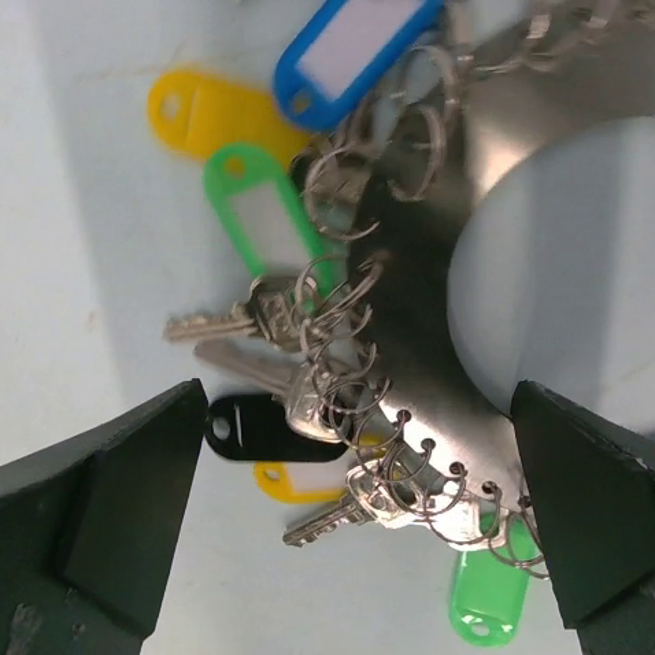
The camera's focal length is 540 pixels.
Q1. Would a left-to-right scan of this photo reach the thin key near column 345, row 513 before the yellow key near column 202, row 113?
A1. No

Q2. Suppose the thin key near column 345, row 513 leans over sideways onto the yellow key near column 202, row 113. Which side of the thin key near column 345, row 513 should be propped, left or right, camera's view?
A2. Left

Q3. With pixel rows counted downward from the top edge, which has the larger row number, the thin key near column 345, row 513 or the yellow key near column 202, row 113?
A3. The thin key

